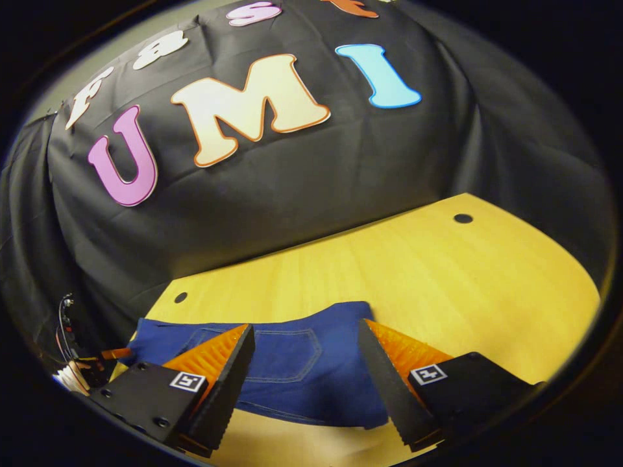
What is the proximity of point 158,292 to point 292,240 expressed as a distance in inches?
23.59

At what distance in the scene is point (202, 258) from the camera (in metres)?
0.584

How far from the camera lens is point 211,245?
564 mm

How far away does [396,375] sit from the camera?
7.3cm

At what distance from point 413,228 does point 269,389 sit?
1.617 feet

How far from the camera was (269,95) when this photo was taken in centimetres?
39.6

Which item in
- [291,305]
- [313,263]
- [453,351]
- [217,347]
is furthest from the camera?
[313,263]

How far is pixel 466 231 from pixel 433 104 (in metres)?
0.430

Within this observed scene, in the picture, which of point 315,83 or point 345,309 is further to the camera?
point 315,83

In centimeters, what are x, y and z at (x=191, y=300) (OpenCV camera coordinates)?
(-34.5, 21.8, 50.1)

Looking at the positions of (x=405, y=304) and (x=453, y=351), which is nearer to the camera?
(x=453, y=351)

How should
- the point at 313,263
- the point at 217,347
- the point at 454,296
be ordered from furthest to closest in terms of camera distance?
the point at 313,263 > the point at 454,296 > the point at 217,347

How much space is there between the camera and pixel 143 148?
15.02 inches

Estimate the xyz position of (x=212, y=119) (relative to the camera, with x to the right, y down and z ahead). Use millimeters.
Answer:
(-239, -324, 399)

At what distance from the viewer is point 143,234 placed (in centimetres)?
50.8

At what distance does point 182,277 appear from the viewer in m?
0.624

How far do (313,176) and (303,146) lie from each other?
0.292ft

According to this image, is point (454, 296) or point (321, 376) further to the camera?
point (454, 296)

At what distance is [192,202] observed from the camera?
19.21 inches

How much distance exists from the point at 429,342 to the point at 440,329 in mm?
27

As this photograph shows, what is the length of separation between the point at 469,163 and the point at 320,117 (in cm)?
54.1

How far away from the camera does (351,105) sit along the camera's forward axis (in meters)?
0.419

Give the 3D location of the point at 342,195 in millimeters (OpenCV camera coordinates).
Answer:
(79, -109, 517)
